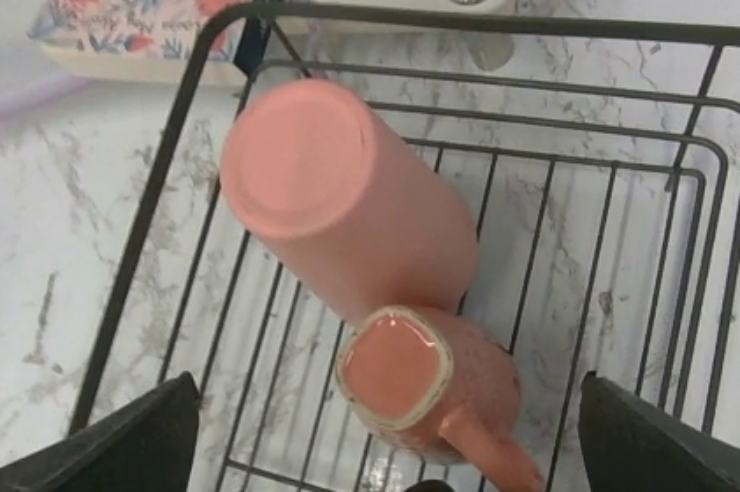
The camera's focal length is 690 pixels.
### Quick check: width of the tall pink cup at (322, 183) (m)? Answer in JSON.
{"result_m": 0.064}

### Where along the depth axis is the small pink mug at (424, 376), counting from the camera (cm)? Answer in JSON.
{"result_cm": 25.1}

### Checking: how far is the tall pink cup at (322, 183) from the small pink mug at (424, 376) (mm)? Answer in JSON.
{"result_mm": 78}

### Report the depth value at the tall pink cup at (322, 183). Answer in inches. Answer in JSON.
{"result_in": 9.2}

